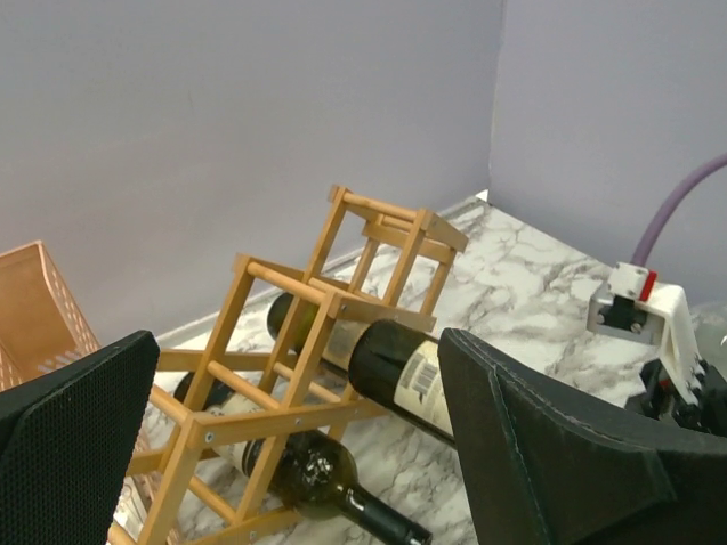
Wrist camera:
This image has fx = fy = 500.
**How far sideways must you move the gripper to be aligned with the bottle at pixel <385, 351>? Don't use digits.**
right: six centimetres

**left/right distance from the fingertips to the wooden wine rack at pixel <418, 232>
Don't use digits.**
right: eleven centimetres

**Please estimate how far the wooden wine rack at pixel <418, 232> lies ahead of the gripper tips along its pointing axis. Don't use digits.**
twenty-seven centimetres

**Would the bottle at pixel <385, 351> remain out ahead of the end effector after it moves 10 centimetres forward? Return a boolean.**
true

